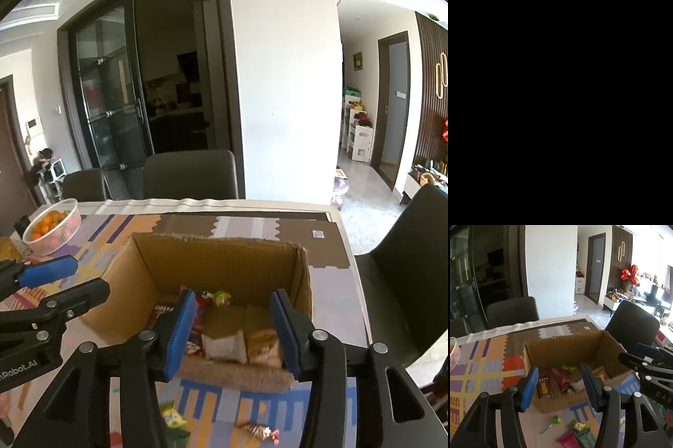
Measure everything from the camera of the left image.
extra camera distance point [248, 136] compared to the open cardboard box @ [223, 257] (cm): 95.4
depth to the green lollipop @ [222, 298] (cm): 30.6
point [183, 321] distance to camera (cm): 8.9
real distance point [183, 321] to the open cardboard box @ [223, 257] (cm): 17.8
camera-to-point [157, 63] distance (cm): 269.8
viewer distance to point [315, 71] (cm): 87.4
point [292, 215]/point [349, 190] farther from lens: point [349, 190]
